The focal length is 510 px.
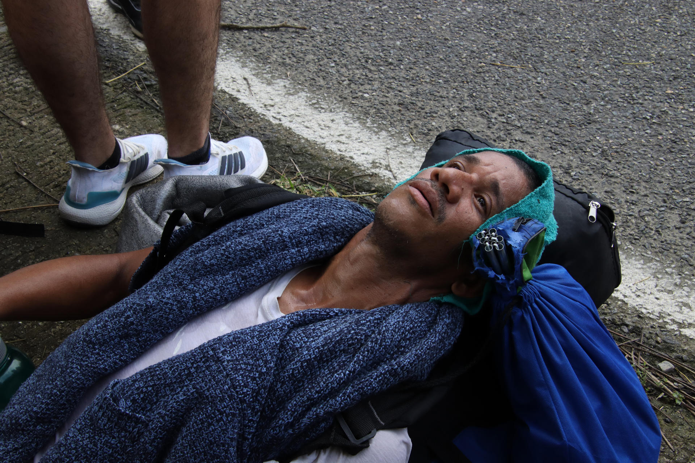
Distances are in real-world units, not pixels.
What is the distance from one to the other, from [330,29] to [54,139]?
80.0 inches

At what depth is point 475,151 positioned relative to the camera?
195cm

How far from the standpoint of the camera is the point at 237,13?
389 centimetres

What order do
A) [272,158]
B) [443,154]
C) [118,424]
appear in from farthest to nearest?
[272,158] > [443,154] > [118,424]

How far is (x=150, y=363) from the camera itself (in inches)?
60.1

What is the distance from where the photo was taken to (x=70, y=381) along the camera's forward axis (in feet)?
4.77

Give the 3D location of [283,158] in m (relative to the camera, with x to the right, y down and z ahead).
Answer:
(-0.36, -0.41, 2.89)

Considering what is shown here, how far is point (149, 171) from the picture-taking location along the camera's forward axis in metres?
2.66

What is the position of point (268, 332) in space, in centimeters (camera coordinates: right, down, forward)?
(-22, 29, 145)

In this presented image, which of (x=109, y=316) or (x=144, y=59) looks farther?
(x=144, y=59)

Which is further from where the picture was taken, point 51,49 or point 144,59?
point 144,59

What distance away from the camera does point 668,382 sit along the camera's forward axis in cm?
202

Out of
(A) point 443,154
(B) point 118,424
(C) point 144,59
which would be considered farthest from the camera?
(C) point 144,59

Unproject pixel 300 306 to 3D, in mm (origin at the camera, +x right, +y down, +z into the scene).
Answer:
(-156, 247, 1680)

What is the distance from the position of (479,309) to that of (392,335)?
13.0 inches

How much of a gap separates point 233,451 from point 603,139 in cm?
273

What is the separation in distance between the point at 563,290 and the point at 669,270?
121cm

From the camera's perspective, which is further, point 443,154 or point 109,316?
point 443,154

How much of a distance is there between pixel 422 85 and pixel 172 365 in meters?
2.56

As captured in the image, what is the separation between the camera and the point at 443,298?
5.36 feet

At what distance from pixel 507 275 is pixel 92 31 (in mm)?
2006

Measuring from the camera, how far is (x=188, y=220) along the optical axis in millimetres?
2021

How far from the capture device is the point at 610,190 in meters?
2.73
